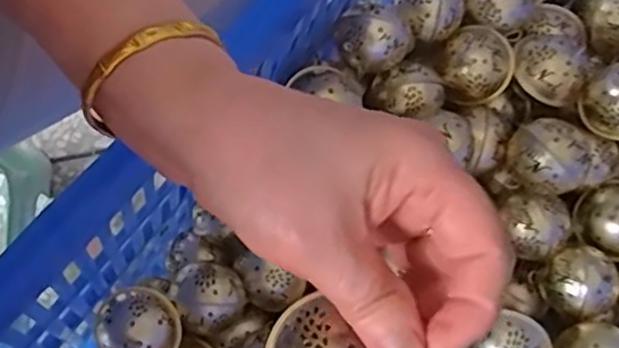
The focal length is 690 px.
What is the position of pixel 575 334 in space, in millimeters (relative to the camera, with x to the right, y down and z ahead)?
(189, 117, 548)

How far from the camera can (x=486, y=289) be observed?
0.224 meters

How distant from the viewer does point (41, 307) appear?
372mm

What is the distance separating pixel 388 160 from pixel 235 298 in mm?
300

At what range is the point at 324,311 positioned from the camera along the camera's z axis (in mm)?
278

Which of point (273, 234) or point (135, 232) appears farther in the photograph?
point (135, 232)

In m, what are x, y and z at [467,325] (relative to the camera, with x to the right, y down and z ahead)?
(0.047, 0.046, 0.225)

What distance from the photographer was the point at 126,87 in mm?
233

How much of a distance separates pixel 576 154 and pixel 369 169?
0.342 metres

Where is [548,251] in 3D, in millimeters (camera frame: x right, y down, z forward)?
(174, 57, 557)

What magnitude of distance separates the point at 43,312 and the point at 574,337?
1.252ft

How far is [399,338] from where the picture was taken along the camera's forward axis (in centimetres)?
22.6

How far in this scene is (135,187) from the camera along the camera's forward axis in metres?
0.382

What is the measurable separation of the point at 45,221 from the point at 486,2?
0.400 meters

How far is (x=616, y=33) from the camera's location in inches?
23.79

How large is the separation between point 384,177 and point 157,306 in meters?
0.302

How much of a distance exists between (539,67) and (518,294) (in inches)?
7.02

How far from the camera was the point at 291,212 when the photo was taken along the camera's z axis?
21.6cm

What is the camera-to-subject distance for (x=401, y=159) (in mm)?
221

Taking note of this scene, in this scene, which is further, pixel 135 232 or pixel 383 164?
pixel 135 232
